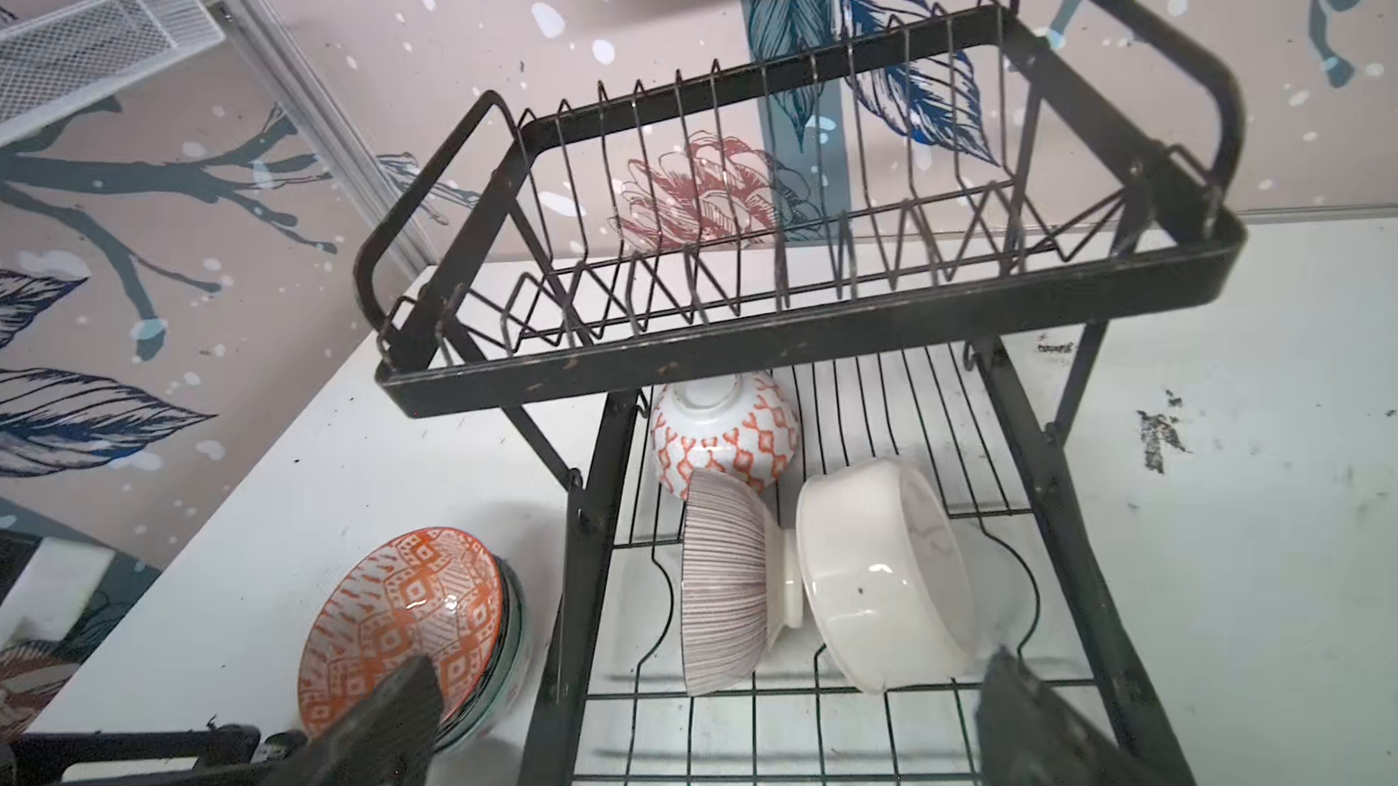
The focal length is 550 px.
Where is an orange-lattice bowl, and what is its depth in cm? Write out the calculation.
Location: (726, 431)
Endpoints: (652, 445), (798, 427)
Size in the image = √((798 − 652)² + (445 − 427)²) = 147 px
True size ≈ 10.4 cm
Depth = focal length × true size / size in the image = 550 × 10.4 / 147 = 38.9 cm
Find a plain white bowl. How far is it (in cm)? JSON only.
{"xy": [877, 572], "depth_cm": 24.6}
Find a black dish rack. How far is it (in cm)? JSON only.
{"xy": [774, 330], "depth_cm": 15.8}
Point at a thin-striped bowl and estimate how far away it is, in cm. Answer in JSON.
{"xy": [726, 582], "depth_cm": 25.8}
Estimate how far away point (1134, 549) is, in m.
0.323
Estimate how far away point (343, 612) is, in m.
0.331
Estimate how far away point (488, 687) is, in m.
0.295
